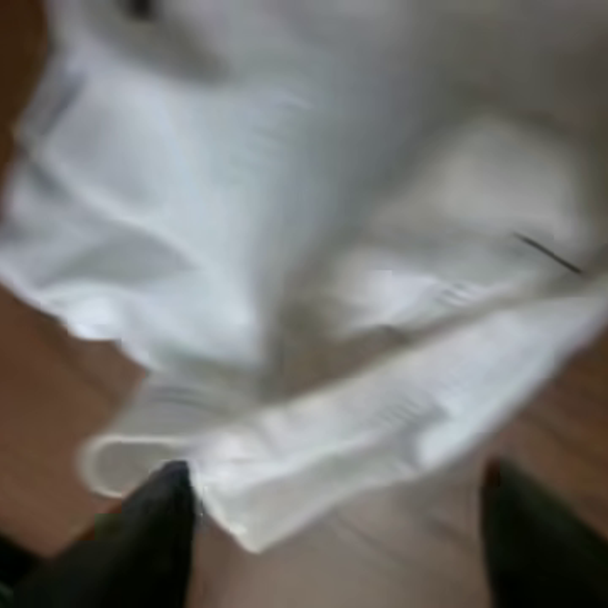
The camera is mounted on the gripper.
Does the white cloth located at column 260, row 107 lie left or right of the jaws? left
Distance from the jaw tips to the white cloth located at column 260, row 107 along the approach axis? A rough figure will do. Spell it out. twelve centimetres
